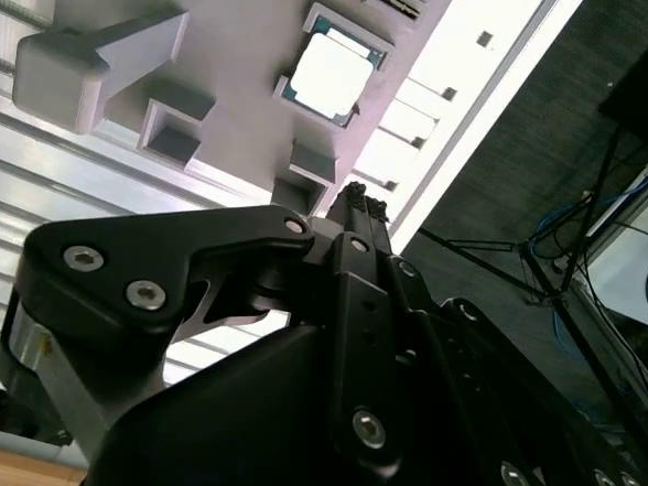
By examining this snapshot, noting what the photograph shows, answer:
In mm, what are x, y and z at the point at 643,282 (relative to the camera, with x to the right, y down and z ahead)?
(945, 118, 1282)

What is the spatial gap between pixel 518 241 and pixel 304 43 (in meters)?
1.27

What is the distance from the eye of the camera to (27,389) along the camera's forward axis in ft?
0.27

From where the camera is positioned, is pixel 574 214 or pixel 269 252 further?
pixel 574 214

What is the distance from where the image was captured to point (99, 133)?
323 mm

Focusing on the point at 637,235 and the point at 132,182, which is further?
the point at 637,235

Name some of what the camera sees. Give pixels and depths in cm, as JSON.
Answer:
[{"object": "cpu", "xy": [331, 76], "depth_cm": 27.7}]

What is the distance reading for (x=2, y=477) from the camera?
0.81 metres

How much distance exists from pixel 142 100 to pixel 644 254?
1.39 metres

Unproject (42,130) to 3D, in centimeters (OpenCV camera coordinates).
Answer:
(-21.0, -8.4, 32.3)

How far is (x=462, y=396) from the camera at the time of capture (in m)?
0.08

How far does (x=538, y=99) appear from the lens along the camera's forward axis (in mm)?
1127

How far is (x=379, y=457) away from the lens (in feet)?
0.20

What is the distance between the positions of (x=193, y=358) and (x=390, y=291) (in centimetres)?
39.3

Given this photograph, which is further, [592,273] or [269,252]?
[592,273]

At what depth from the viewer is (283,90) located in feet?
0.94

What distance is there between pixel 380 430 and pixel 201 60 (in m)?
0.28

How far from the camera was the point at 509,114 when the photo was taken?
1.15 metres
